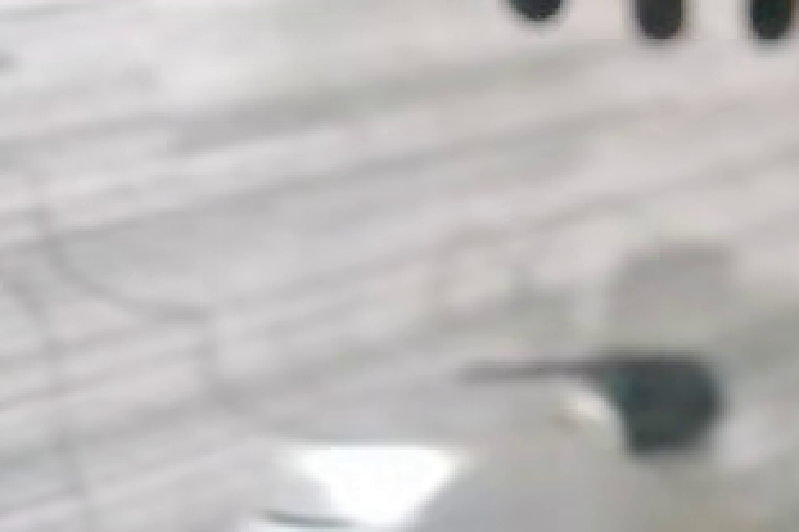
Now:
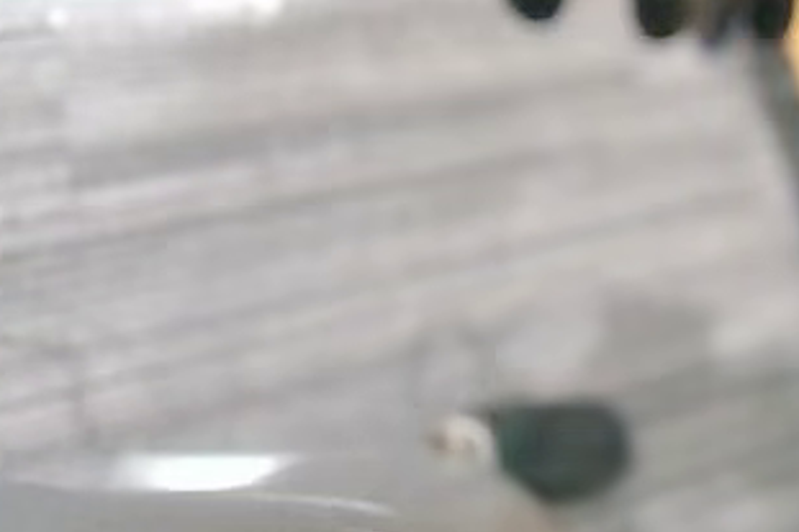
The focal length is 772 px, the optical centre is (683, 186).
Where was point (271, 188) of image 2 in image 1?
[362, 151]
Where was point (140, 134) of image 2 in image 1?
[232, 101]
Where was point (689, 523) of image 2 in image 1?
[779, 462]
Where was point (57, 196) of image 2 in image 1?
[162, 165]
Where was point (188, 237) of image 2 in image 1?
[289, 201]
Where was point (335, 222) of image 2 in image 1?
[426, 183]
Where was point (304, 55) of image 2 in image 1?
[381, 16]
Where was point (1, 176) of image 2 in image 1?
[106, 146]
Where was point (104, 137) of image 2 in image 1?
[198, 105]
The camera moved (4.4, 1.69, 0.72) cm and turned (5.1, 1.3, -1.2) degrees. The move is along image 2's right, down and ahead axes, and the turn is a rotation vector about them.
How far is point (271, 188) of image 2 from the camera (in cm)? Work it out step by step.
Same point in image 1: (362, 151)
Lens distortion: small
With the camera's turn undone = (362, 151) rotated by (-5.1, -1.3, 1.2) degrees = (341, 213)
Shift in x = 341 − 271 = 70 px
Pixels from centre = 341 − 683 = -342 px
Depth = (focal length × move right − pixels from centre × move ahead) / shift = (772 × 4.4 − (-342) × 0.72) / 70 = (3396.8 − (-246.24)) / 70 = 3643.04 / 70 = 52.0 cm
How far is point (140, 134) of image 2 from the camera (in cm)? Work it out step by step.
Same point in image 1: (232, 101)
Lens distortion: small
With the camera's turn undone = (232, 101) rotated by (-5.1, -1.3, 1.2) degrees = (212, 160)
Shift in x = 212 − 140 = 72 px
Pixels from centre = 212 − 683 = -471 px
Depth = (focal length × move right − pixels from centre × move ahead) / shift = (772 × 4.4 − (-471) × 0.72) / 72 = (3396.8 − (-339.12)) / 72 = 3735.92 / 72 = 51.9 cm
